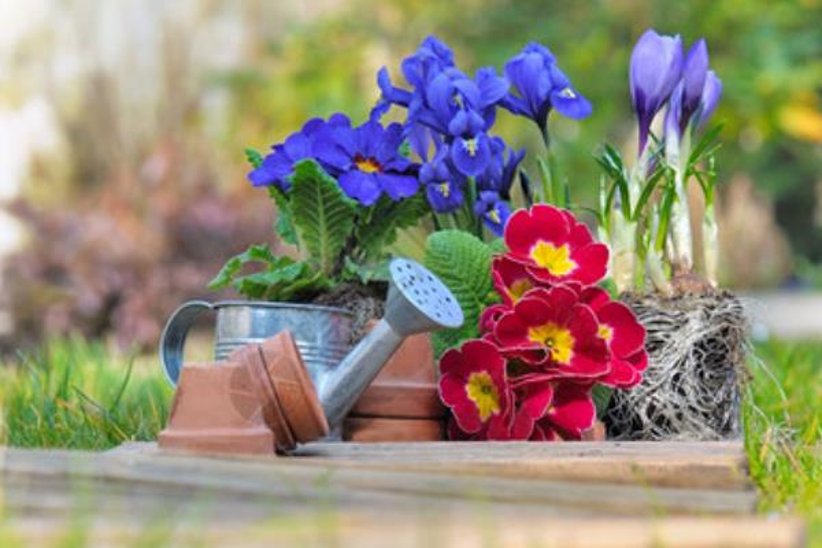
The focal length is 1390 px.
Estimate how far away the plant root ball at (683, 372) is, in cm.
233.6
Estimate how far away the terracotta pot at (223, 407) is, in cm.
188.9
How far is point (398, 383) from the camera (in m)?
2.244
